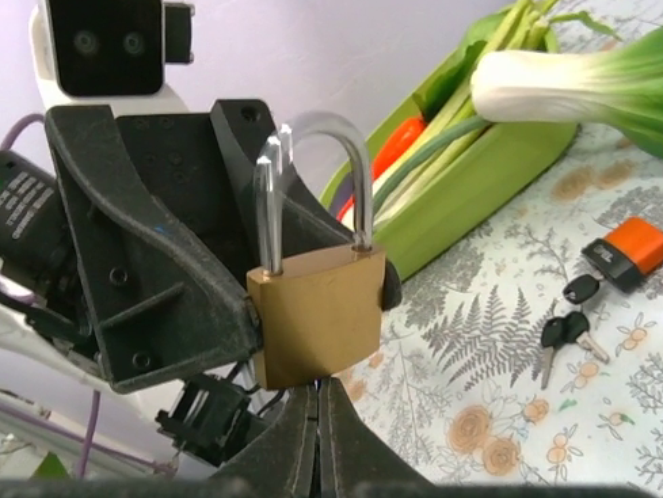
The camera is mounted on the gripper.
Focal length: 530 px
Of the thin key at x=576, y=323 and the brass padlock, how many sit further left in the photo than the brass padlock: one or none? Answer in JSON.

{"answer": "none"}

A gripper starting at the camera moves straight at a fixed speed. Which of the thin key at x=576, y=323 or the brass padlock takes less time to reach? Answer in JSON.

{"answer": "the brass padlock"}

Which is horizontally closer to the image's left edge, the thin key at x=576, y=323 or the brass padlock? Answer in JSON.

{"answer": "the brass padlock"}

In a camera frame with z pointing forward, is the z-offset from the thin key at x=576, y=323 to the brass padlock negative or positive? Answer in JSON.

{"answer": "negative"}

